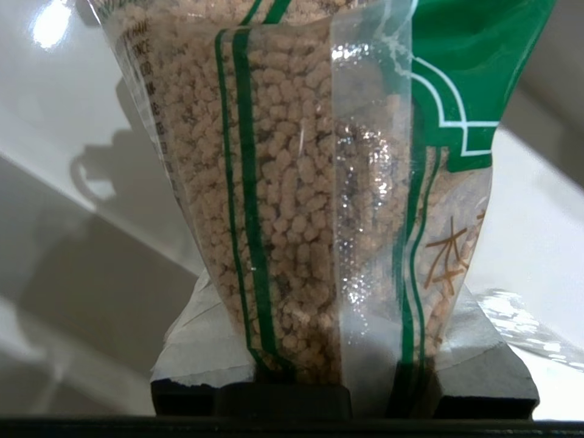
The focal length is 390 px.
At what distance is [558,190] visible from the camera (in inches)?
13.25

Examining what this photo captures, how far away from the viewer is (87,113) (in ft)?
0.95

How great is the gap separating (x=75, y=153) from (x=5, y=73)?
73 mm

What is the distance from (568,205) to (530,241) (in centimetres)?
4.5

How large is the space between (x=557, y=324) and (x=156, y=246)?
1.164 ft

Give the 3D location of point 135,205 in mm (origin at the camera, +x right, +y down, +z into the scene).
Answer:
(-121, -10, 300)

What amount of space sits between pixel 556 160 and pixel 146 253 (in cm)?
34.8

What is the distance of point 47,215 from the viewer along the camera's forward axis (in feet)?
0.97

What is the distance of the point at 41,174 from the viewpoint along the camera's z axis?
11.49 inches

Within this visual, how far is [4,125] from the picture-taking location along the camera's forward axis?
28.5 centimetres

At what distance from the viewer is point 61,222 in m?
0.30

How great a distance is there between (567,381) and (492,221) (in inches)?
6.21

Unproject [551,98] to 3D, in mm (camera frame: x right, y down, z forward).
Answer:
(206, -96, 312)

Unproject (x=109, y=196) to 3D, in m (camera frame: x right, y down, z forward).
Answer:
(-0.140, -0.017, 0.297)

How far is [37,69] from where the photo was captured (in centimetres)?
28.2

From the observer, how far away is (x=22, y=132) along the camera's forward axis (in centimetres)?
28.6

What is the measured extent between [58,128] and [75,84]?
3.5cm

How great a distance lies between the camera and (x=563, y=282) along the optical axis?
346mm
